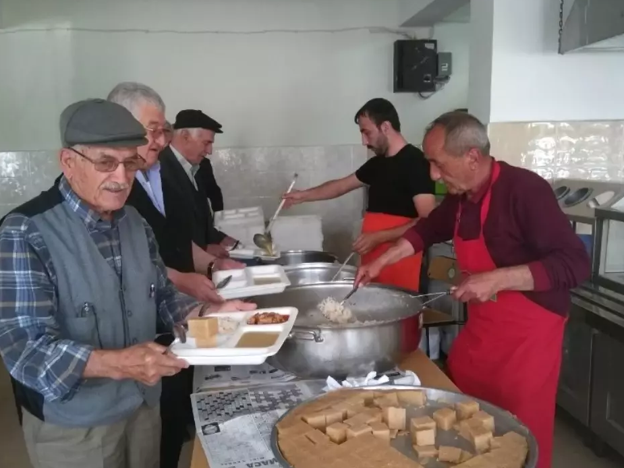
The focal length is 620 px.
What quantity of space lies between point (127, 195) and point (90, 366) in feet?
1.31

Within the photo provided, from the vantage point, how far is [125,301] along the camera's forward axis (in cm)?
146

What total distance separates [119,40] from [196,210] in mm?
3135

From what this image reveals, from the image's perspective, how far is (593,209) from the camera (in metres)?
2.86

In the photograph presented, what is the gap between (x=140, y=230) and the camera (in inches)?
62.1

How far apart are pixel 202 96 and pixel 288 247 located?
1792 mm

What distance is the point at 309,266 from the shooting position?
2558 mm

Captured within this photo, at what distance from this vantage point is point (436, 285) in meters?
3.95

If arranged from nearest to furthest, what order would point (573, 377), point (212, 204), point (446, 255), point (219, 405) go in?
point (219, 405) < point (573, 377) < point (446, 255) < point (212, 204)

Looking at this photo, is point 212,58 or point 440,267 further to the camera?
point 212,58

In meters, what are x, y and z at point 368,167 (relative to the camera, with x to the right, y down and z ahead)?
(0.30, -0.36, 3.37)

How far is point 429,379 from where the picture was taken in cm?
166

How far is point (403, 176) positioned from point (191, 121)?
3.72ft

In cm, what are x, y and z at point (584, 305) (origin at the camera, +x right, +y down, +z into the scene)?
(124, 33, 286)

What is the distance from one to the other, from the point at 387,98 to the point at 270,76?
1.07 metres

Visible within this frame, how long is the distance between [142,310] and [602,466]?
2.35 metres

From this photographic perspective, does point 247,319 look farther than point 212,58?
No

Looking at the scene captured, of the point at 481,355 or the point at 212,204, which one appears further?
the point at 212,204

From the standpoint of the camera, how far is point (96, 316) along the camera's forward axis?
4.59 ft

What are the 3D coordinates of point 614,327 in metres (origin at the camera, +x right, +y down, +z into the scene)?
(1.27, 0.39, 2.63)

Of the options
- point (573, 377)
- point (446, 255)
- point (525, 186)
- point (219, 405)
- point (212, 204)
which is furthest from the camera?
point (212, 204)

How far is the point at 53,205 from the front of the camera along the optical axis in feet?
4.57

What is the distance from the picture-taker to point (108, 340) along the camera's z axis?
4.68ft
